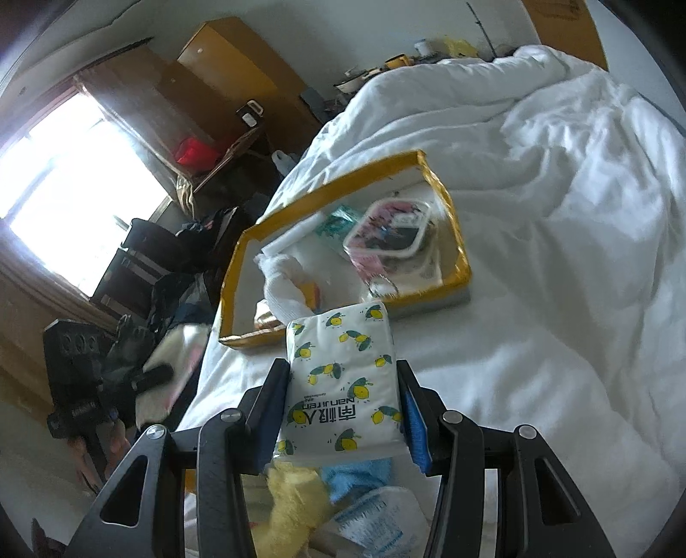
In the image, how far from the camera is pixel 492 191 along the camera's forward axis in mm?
295

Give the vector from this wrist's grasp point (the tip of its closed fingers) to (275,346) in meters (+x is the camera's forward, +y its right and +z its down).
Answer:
(0.152, -0.072, 0.020)

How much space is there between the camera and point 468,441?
0.063m

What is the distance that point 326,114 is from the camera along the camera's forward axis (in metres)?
2.040

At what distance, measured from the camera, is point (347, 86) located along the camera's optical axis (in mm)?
1563

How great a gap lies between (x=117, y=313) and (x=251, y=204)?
1.367 metres

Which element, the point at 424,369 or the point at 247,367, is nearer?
the point at 424,369

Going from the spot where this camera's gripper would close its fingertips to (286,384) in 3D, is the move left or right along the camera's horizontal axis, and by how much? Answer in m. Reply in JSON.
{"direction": "left", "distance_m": 0.024}

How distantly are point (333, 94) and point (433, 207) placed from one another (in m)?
2.557

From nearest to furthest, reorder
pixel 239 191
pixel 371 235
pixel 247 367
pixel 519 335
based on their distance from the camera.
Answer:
1. pixel 519 335
2. pixel 371 235
3. pixel 247 367
4. pixel 239 191

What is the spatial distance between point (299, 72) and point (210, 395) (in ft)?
8.970

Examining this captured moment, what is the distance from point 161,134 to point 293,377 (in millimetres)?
2502

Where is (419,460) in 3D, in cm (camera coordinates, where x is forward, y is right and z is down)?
(7.0, 2.6, 5.4)

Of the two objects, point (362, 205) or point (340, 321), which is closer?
point (340, 321)

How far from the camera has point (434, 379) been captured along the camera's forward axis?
6.58 inches

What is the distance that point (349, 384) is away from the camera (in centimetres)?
10.3

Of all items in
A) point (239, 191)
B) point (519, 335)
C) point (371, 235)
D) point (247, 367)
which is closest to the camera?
point (519, 335)

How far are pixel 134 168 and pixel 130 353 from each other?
5.183 feet

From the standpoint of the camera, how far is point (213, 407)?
0.242m

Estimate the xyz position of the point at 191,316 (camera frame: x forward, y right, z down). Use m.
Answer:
(1.149, -0.730, 0.105)

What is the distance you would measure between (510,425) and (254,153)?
2009mm

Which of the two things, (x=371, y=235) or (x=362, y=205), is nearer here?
(x=371, y=235)

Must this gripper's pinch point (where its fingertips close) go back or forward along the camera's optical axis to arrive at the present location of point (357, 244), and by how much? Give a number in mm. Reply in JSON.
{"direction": "forward", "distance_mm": 102}

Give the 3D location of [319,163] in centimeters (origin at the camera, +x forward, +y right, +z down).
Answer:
(52.4, -4.3, -28.8)

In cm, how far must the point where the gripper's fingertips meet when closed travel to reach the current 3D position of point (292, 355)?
2.6

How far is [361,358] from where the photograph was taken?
111 millimetres

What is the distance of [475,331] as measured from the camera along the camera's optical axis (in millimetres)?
180
